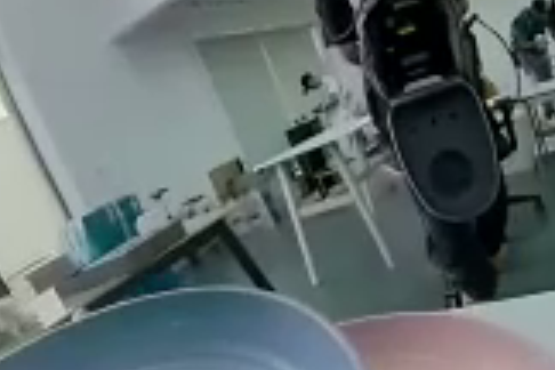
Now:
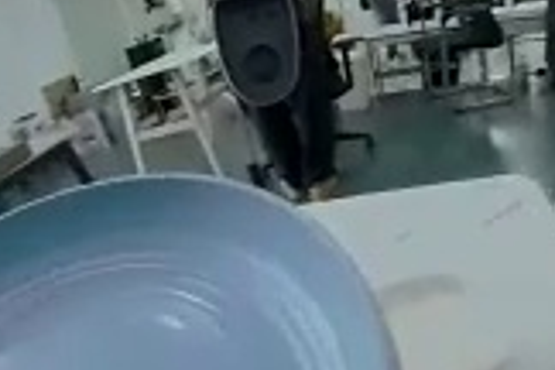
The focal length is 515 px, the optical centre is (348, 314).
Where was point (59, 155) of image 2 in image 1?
[217, 235]
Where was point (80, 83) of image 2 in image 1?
[244, 165]
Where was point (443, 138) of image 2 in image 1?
out of view
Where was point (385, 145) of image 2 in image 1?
out of view
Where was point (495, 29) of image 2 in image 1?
out of view
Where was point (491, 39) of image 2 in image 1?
out of view
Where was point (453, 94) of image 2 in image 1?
out of view
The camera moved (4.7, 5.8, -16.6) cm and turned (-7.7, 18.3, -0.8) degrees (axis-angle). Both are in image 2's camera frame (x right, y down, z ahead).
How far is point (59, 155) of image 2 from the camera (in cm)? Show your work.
In image 1: (217, 235)
Lens distortion: too large to triangulate
Depth: about 143.7 cm
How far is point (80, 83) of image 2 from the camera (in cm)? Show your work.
In image 1: (244, 165)
Lens distortion: too large to triangulate
Depth: about 524.2 cm
